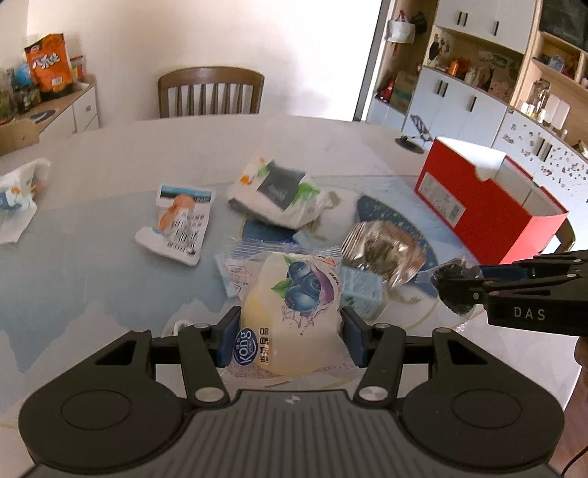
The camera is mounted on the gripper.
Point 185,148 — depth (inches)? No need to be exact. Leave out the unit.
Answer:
17
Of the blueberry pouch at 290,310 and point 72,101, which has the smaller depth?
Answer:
blueberry pouch at 290,310
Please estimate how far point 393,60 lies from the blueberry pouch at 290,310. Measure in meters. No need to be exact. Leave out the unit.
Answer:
3.18
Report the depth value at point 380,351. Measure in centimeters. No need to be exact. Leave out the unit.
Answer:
8
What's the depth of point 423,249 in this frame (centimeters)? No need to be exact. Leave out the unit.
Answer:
32
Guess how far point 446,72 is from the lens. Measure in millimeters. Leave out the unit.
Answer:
1907
